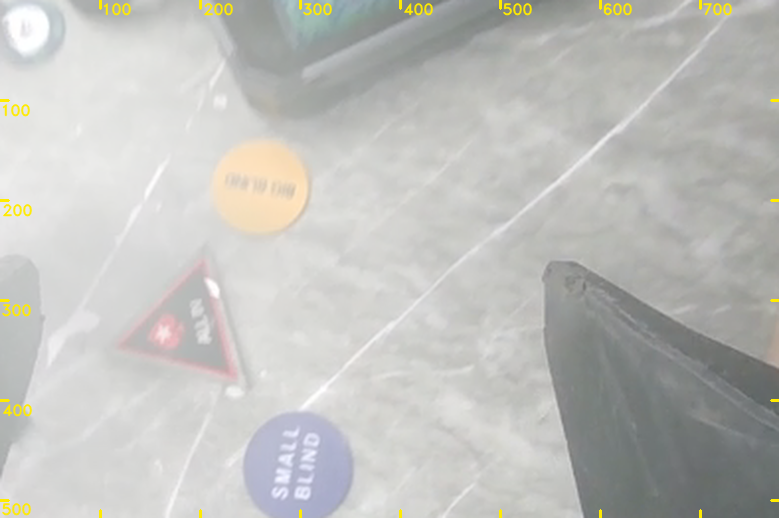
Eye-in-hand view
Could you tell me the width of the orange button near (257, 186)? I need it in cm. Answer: approximately 4.9 centimetres
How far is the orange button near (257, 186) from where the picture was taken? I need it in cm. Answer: approximately 41.8 centimetres
